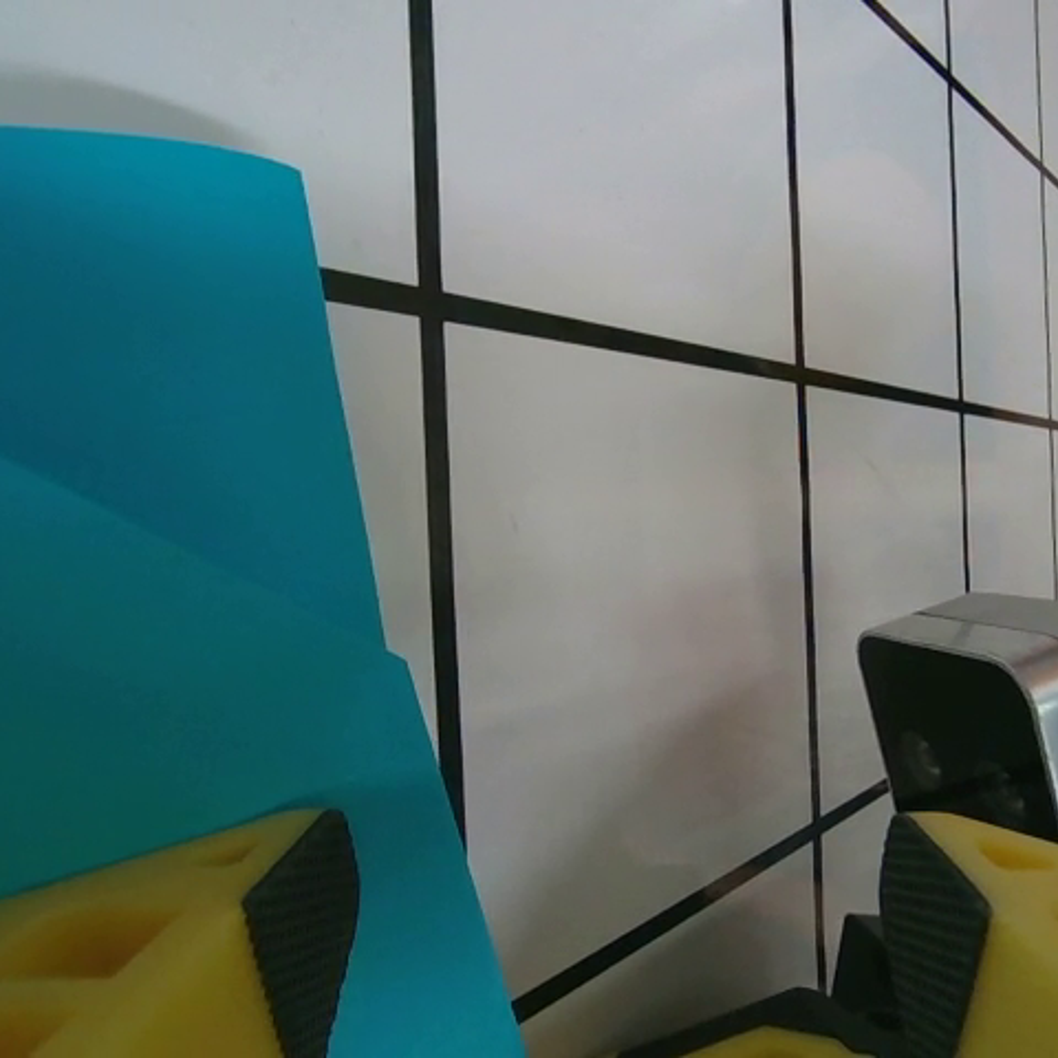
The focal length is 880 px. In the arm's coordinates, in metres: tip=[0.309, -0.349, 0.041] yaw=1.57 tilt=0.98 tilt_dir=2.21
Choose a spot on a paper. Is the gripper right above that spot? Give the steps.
Paper: at (126, 571)
Going straight down, the gripper lands at: (478, 817)
Error right in the picture ≈ -0.042 m
Error up in the picture ≈ 0.030 m
Picture right, in the arm's axes = (cos(yaw), sin(yaw)) = (cos(1.57), sin(1.57)) = (0.001, 1.000)
Picture up, in the arm's axes = (-sin(yaw), cos(yaw)) = (-1.000, 0.001)
Move = error right × picture right + error up × picture up = -0.042 × (0.001, 1.000) + 0.030 × (-1.000, 0.001) = (-0.030, -0.042) m
New position = tip + move = (0.309, -0.349) + (-0.030, -0.042) = (0.279, -0.391) m
Distance to move = √((-0.030)² + (-0.042)²) = 0.052 m
Lined up (within 0.02 m)? 0.052 ≥ 0.02, so no
